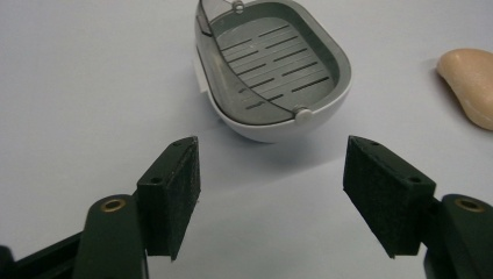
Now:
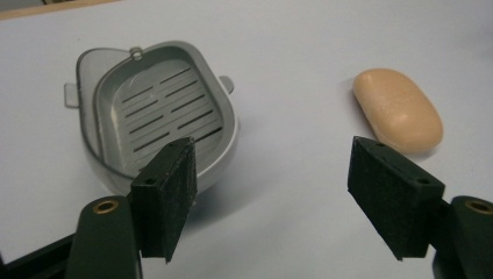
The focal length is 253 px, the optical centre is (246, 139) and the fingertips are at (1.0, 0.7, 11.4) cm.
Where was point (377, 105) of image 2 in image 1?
[472, 80]
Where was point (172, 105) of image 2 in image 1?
[274, 55]
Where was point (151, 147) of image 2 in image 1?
[257, 89]
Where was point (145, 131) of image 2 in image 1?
[250, 76]
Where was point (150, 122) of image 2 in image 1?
[253, 68]
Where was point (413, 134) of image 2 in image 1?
out of view
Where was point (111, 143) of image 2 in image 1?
[218, 82]
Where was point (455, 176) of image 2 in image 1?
out of view
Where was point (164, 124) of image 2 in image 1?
[268, 71]
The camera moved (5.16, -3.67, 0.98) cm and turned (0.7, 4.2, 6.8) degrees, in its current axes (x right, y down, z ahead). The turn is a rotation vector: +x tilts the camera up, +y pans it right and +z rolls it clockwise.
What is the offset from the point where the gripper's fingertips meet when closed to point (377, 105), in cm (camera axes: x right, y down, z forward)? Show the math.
Match in image 1: (472, 80)
Lens distortion: small
Without the rotation = (472, 80) rotated by (-0.7, -4.2, -6.8) degrees = (432, 63)
Disparity in x = 432 − 377 = 55 px
Pixels from centre = 432 − 246 = 186 px
Depth = (focal length × move right − pixels from centre × move ahead) / disparity = (253 × 5.16 − 186 × 0.98) / 55 = (1305.48 − 182.28) / 55 = 1123.2 / 55 = 20.4 cm
Right of the camera = (x − centre x) × depth / focal length = (377 − 246) × 20.4 / 253 = 10.6 cm
Down from the camera = (y − centre y) × depth / focal length = (105 − 139) × 20.4 / 253 = -2.7 cm
Offset = (right, down, depth) − fingertips = (10.6, -2.7, 20.4) − (1.0, 0.7, 11.4) = (9.6, -3.4, 9.0) cm
Is that point where the fingertips would close? no
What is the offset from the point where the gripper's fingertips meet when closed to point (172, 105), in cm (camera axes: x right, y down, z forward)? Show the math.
Match in image 1: (274, 55)
Lens distortion: small
Without the rotation = (274, 55) rotated by (-0.7, -4.2, -6.8) degrees = (245, 57)
Disparity in x = 245 − 172 = 73 px
Pixels from centre = 245 − 246 = -1 px
Depth = (focal length × move right − pixels from centre × move ahead) / disparity = (253 × 5.16 − (-1) × 0.98) / 73 = (1305.48 − (-0.98)) / 73 = 1306.46 / 73 = 17.9 cm
Right of the camera = (x − centre x) × depth / focal length = (172 − 246) × 17.9 / 253 = -5.2 cm
Down from the camera = (y − centre y) × depth / focal length = (105 − 139) × 17.9 / 253 = -2.4 cm
Offset = (right, down, depth) − fingertips = (-5.2, -2.4, 17.9) − (1.0, 0.7, 11.4) = (-6.2, -3.1, 6.5) cm
Is that point where the fingertips would close? no
